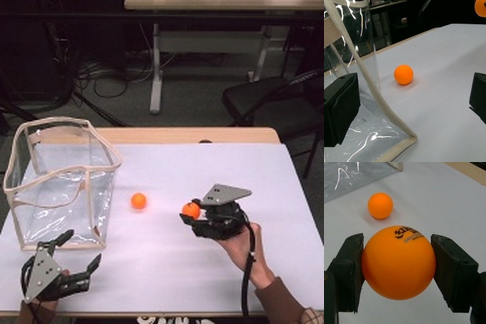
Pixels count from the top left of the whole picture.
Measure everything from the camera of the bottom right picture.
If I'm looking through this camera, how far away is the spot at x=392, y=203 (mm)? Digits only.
267

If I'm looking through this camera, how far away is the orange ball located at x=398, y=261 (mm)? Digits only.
72

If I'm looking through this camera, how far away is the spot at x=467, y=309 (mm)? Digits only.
78

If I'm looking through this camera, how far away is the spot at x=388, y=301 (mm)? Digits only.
206

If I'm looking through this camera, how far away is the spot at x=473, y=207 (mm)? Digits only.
333

